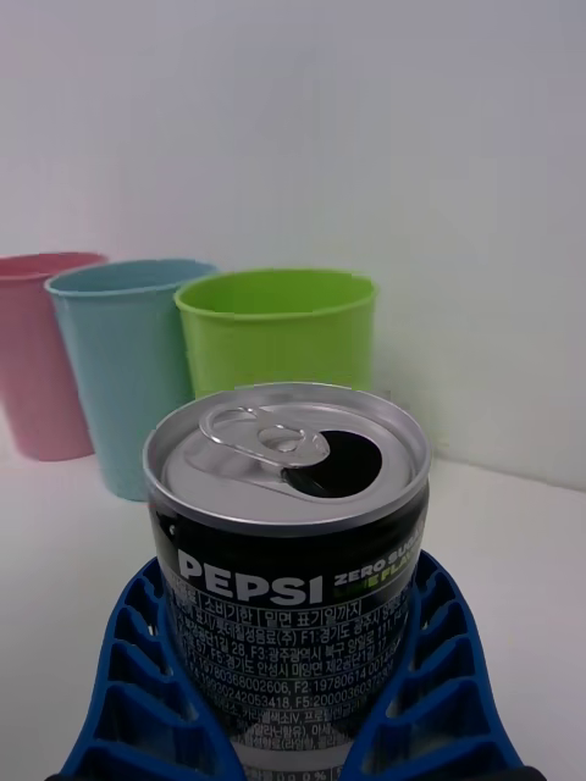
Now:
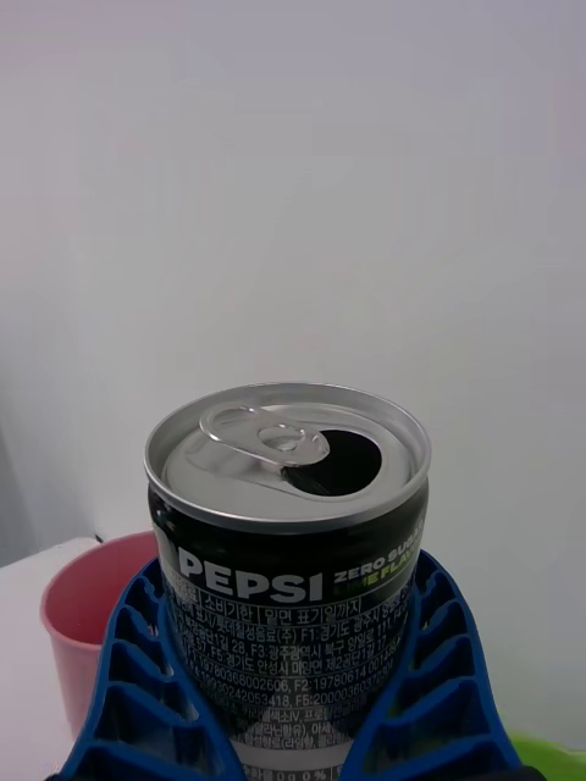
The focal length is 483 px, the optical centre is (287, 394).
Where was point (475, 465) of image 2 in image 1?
[265, 152]
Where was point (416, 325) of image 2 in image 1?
[218, 49]
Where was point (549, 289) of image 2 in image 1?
[295, 2]
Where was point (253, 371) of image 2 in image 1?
[104, 125]
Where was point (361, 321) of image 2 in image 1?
[181, 55]
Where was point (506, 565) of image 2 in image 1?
[290, 223]
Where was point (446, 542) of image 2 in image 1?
[254, 221]
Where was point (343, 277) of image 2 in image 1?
[164, 18]
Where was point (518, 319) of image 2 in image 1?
[279, 29]
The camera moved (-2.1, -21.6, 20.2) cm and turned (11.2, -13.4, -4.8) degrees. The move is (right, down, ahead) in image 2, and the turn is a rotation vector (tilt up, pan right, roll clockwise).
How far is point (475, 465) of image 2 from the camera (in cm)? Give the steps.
Match in image 1: (265, 152)
Lens distortion: small
Without the rotation = (265, 152) rotated by (-11.2, 13.4, 4.8) degrees = (392, 261)
Disparity in y = 261 - 465 = -204 px
Pixels from centre = 261 - 394 = -133 px
Depth = (focal length * move down - pixels from centre * move ahead) / disparity = (483 * (-21.6) - (-133) * 20.2) / (-204) = (-10432.8 - (-2686.6)) / (-204) = -7746.2 / (-204) = 38.0 cm
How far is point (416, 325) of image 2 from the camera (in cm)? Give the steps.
Match in image 1: (218, 49)
Lens distortion: too large to triangulate
Estimated depth: about 38.7 cm
